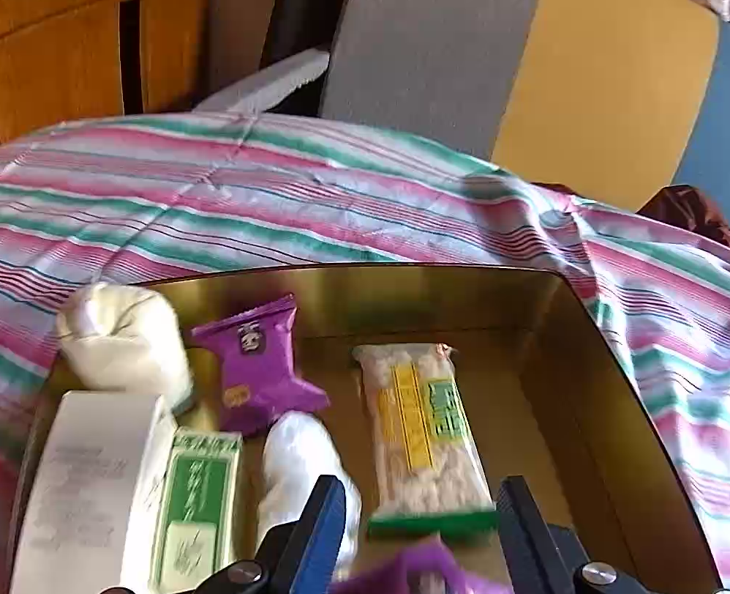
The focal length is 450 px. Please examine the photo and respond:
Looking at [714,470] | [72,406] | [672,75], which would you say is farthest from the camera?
[672,75]

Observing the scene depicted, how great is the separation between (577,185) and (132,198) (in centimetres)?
80.3

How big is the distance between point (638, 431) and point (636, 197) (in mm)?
805

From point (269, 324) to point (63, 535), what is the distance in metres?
0.140

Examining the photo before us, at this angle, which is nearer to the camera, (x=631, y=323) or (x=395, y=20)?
(x=631, y=323)

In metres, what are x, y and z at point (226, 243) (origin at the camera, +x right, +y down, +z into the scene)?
(-0.102, -0.041, 0.321)

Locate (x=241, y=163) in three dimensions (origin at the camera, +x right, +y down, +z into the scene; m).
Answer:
(-0.121, -0.130, 0.411)

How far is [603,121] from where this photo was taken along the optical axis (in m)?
0.755

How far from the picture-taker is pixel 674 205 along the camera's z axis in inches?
21.88

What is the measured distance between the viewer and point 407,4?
768 mm

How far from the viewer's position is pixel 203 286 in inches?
8.82

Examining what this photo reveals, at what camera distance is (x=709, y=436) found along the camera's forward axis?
0.225 m

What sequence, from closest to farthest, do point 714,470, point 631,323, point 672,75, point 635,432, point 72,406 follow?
point 72,406, point 635,432, point 714,470, point 631,323, point 672,75

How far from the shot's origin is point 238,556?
0.487 feet

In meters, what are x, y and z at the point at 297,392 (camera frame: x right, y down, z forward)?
(-0.033, 0.045, 0.208)

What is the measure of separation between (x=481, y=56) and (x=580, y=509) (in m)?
0.836

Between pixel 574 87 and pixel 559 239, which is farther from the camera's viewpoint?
pixel 574 87

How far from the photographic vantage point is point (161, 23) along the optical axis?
88.8 cm

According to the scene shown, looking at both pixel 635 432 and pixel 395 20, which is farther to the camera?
pixel 395 20

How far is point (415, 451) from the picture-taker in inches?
7.41

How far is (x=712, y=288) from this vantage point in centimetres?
33.7

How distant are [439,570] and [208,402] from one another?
0.143 metres

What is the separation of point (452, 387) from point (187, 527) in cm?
13.7
